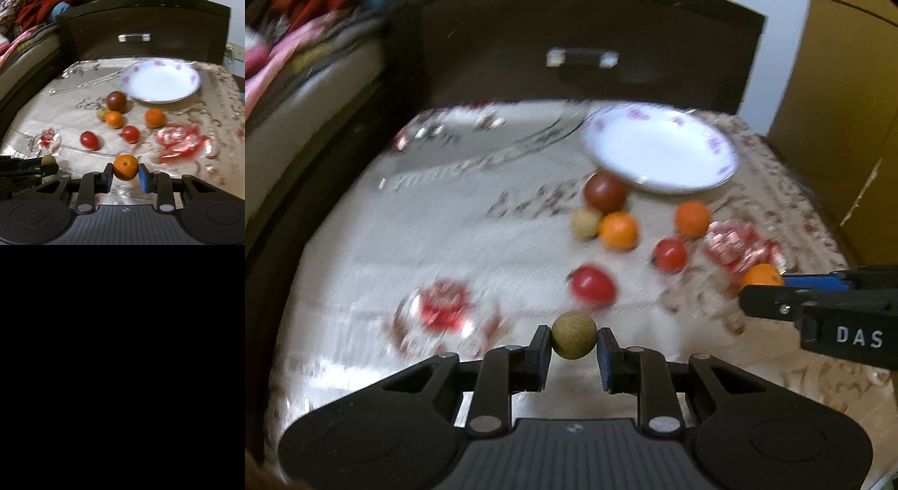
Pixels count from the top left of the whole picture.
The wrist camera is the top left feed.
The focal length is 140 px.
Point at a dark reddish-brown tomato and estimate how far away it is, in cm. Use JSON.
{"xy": [116, 101], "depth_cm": 25.4}
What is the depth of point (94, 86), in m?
0.349
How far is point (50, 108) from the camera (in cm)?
32.0
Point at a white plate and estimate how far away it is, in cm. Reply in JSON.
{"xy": [161, 85], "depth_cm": 30.0}
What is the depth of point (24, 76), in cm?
31.2
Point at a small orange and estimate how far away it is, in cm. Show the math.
Position in the image: (125, 167)
Endpoints: (125, 154), (125, 181)
Size in pixels = 181 − 154 = 27 px
Physical size ≈ 2.6 cm
Distance = focal length × physical size / size in pixels = 140 × 2.6 / 27 = 13.5 cm
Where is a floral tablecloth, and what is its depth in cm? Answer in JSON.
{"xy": [192, 117], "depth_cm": 23.9}
